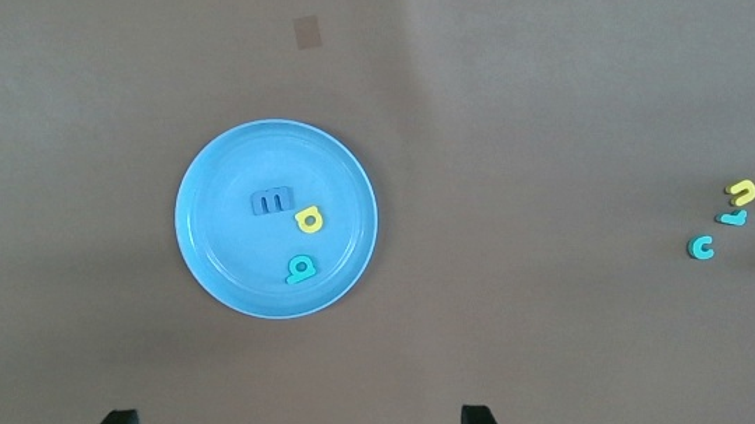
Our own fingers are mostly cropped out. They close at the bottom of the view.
With a tolerance of 50 millimeters, is the gripper pointed at the blue plate at x=218, y=260? (Y/N)
N
Along the approach direction, how far must the gripper still advance to reach the blue plate at x=218, y=260?
About 387 millimeters
